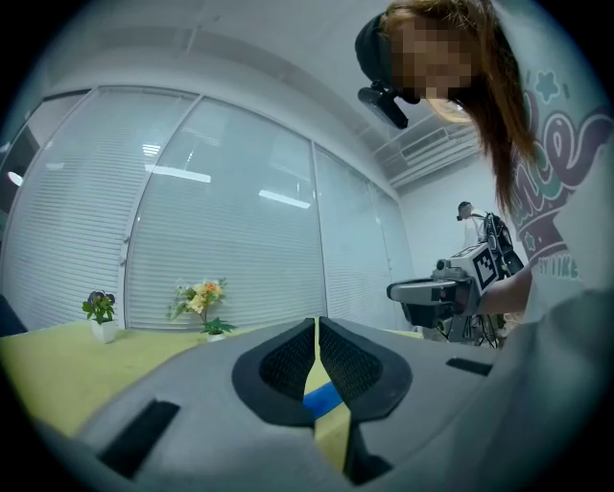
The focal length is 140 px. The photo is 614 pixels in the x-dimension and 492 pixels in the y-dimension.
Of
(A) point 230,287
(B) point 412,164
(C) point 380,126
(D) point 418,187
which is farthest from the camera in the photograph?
(D) point 418,187

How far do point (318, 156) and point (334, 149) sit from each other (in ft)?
1.219

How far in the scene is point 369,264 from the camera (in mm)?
1377

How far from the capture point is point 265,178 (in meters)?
0.875

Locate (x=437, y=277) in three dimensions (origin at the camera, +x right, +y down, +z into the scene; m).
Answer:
(0.233, 0.058, 0.216)

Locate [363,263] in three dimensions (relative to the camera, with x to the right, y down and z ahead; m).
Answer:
(0.477, 0.169, 1.308)

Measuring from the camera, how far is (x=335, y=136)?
1642 millimetres

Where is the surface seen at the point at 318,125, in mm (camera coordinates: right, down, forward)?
(72, -1463, 1463)

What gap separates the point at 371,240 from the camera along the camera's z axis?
151.5 centimetres

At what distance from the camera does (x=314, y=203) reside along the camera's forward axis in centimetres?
109.9

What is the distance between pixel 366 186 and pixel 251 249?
171.0 cm

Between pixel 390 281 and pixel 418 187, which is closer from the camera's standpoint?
pixel 390 281

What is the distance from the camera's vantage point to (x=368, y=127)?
196.0 centimetres

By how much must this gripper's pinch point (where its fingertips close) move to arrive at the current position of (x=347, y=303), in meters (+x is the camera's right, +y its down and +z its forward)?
(0.268, 0.390, 0.950)

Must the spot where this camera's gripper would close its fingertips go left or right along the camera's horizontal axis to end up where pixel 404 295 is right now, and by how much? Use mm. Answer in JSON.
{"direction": "right", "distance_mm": 126}

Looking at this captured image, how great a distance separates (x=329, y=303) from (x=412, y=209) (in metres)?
2.653

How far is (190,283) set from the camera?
0.510m

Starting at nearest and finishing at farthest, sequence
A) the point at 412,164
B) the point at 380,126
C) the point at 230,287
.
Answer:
the point at 230,287
the point at 380,126
the point at 412,164

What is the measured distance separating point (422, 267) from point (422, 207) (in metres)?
1.150

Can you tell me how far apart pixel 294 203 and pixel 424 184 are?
2.881 meters

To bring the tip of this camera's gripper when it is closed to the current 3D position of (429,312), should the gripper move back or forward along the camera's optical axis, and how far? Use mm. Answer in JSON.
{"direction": "forward", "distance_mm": 71}

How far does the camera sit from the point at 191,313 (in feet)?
1.579

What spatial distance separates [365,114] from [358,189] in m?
1.436

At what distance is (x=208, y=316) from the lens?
1.724ft

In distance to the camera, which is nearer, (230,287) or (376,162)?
(230,287)

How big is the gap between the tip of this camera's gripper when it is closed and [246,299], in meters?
0.674
